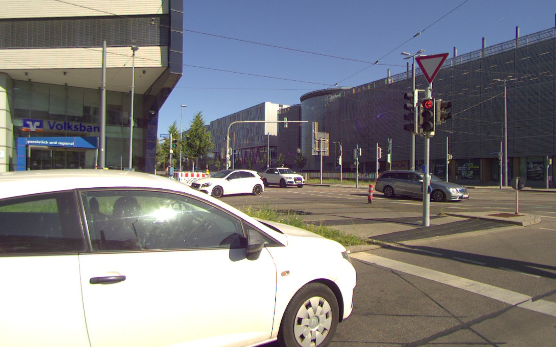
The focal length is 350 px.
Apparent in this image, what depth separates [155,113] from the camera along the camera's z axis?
1207 inches

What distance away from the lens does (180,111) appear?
39756 millimetres

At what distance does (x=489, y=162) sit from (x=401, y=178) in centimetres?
5578

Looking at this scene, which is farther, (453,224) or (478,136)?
(478,136)

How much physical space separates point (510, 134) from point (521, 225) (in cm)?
6032

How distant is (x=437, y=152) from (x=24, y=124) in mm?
68238

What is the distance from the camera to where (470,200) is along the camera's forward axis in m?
16.2

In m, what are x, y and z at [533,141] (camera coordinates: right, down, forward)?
(40.32, -4.83, 57.01)

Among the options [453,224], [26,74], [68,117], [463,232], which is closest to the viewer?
[463,232]

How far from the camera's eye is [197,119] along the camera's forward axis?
35816 millimetres

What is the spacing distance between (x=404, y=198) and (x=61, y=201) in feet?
57.8

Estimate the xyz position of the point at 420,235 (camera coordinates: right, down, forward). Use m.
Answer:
(3.05, 1.27, 7.63)

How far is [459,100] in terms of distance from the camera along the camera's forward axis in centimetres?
6701

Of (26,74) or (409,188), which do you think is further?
(26,74)

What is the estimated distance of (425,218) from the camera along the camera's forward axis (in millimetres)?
9237

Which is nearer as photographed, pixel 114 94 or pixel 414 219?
pixel 414 219

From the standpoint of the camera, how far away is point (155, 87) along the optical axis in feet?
102

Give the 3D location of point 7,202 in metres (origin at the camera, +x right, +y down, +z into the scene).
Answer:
(-1.45, 0.15, 1.78)

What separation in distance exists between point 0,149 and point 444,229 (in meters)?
31.1

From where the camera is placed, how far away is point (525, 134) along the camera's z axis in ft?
189

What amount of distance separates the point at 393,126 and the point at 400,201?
69.6 metres

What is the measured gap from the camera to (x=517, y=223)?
9.78 m

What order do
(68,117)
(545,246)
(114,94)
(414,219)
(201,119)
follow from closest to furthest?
1. (545,246)
2. (414,219)
3. (68,117)
4. (114,94)
5. (201,119)
